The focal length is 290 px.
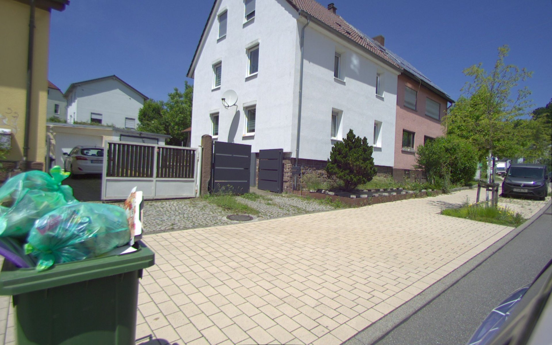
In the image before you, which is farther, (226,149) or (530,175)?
(530,175)

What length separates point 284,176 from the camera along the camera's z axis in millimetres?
11869

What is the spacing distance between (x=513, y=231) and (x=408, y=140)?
12.9 m

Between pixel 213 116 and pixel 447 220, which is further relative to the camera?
pixel 213 116

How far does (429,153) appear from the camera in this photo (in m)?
15.4

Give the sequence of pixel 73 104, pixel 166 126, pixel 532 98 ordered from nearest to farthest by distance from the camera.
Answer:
pixel 532 98 → pixel 166 126 → pixel 73 104

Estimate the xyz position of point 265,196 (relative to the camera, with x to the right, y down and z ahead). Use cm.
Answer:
(-25, 95, 1044)

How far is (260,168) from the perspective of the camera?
42.9ft

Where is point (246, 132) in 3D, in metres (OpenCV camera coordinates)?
(-1.29, -1.76, 14.08)

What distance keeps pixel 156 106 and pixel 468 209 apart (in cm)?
3883

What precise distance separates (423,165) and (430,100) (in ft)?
22.6

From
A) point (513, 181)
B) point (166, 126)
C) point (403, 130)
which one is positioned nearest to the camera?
point (513, 181)

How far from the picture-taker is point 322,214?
785 centimetres

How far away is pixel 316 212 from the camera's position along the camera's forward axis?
8.23 meters

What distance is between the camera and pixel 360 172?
11.4 metres

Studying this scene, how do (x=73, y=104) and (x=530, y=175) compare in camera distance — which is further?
(x=73, y=104)

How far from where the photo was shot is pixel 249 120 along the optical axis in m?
14.2

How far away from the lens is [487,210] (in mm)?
8431

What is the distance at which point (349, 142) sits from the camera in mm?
11851

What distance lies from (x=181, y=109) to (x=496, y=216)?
27.1 m

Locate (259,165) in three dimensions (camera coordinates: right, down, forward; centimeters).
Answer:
(-60, -17, 1303)

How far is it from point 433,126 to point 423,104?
243cm

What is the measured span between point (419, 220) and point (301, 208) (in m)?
3.21
